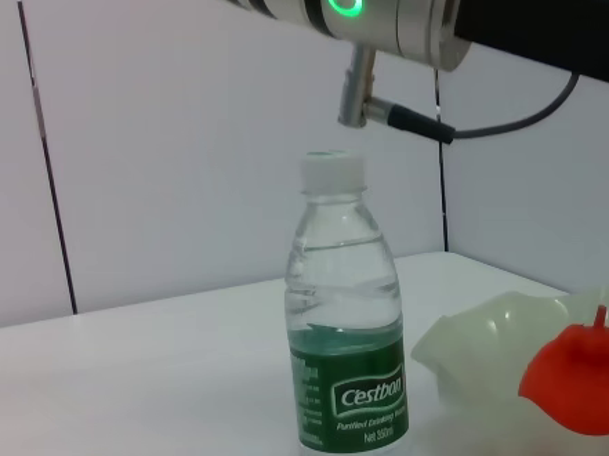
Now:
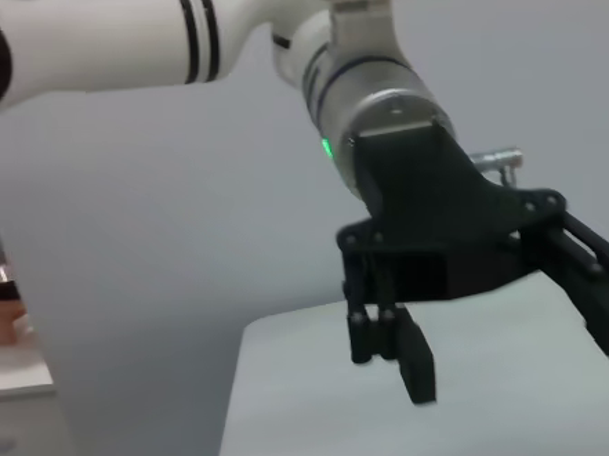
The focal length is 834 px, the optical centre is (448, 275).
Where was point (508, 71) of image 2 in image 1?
[161, 91]
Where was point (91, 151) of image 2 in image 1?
out of view
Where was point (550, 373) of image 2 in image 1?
[199, 377]
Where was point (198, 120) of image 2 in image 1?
out of view
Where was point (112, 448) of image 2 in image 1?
out of view
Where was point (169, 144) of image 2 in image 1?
out of view
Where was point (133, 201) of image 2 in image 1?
out of view
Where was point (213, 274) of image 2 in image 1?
out of view
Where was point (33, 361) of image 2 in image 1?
out of view
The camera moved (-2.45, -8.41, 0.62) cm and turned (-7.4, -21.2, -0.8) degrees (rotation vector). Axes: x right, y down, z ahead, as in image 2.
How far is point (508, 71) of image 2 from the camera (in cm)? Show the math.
Match in image 1: (161, 91)
Lens distortion: small
Without the rotation = (161, 91) rotated by (7.4, 21.2, 0.8) degrees = (479, -15)
Shift in y = -15 - 71 = -86 px
Pixels from centre = -15 - 275 = -290 px
Depth = (focal length · move down - pixels from centre · move ahead) / shift = (834 · (-8.41) - (-290) · 0.62) / (-86) = (-7013.94 - (-179.8)) / (-86) = -6834.14 / (-86) = 79.5 cm
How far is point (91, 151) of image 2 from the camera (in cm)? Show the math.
Match in image 1: out of view, so can't triangulate
Depth ≈ 77.4 cm
